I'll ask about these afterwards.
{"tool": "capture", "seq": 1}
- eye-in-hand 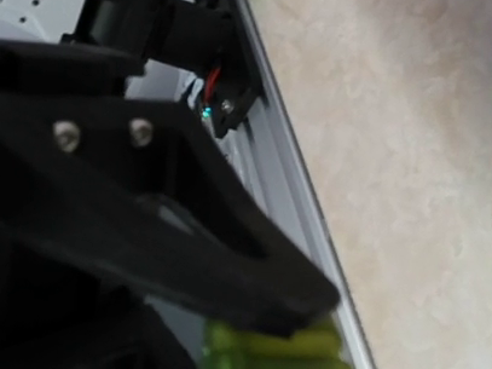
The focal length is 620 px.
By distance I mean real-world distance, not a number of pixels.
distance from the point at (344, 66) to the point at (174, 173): 27.9 centimetres
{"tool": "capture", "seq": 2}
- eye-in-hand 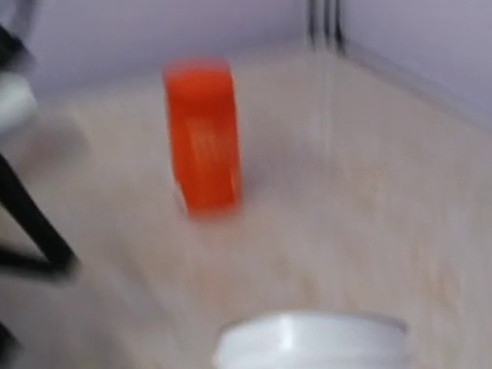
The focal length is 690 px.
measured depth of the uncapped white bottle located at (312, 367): 7.8 centimetres
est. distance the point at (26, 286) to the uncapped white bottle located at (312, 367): 42.9 centimetres
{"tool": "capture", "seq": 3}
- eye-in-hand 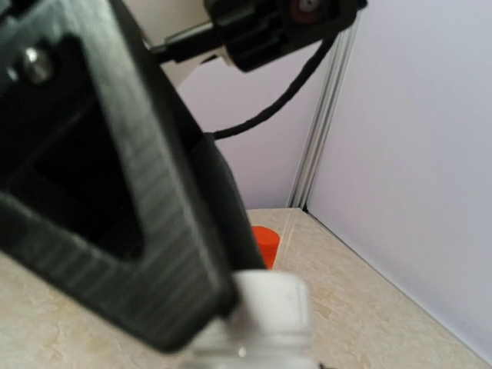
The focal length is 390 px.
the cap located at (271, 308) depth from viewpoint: 7.4 centimetres
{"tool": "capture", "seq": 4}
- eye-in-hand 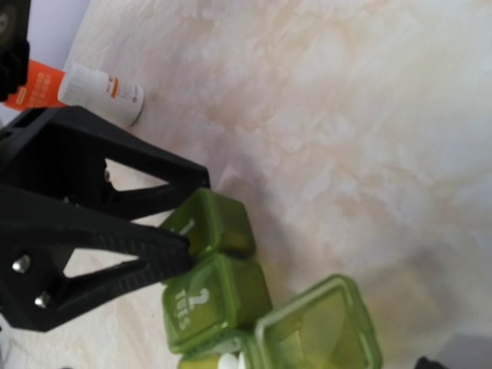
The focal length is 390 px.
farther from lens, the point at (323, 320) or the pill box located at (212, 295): The pill box located at (212, 295)
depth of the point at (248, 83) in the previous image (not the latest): 80.4 centimetres
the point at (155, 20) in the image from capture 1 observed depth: 51.2 centimetres
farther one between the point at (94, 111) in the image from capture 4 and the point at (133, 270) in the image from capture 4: The point at (94, 111) in the image from capture 4
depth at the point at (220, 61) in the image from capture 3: 75.1 centimetres
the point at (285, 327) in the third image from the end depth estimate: 8.0 centimetres
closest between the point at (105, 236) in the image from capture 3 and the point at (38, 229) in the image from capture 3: The point at (38, 229) in the image from capture 3
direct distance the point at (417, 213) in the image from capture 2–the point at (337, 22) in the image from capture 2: 46.0 centimetres
